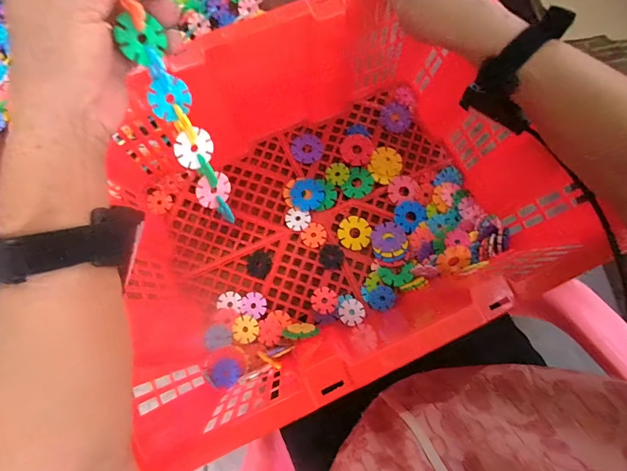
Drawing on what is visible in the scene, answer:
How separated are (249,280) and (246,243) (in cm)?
4.9

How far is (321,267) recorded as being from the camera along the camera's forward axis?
45.5 cm

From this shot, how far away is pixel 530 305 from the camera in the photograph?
46.1cm

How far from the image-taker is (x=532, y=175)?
0.393 m

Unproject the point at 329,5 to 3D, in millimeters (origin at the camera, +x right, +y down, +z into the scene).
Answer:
(16, -233, 370)

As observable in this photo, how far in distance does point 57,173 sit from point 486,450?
31.4 centimetres

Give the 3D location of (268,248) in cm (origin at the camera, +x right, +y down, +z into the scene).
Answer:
(-5.7, 1.6, 46.4)

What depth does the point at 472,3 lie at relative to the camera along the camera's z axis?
307mm

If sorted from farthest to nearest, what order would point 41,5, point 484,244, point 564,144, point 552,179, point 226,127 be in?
1. point 226,127
2. point 484,244
3. point 552,179
4. point 564,144
5. point 41,5

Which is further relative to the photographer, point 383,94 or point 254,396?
point 383,94

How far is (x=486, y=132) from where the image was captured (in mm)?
428

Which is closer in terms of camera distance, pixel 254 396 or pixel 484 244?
pixel 254 396

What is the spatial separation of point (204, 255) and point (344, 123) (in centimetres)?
26.2

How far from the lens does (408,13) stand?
34.2cm

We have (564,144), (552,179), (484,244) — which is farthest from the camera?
(484,244)

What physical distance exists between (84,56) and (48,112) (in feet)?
0.118

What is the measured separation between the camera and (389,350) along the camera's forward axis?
291mm

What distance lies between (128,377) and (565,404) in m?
0.298

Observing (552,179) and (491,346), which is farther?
(491,346)

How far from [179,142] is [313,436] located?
41.5cm

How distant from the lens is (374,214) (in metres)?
0.472

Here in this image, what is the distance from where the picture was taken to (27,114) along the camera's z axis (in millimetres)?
191

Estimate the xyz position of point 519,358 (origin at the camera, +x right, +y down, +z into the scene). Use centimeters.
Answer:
(28.0, 16.7, 49.6)
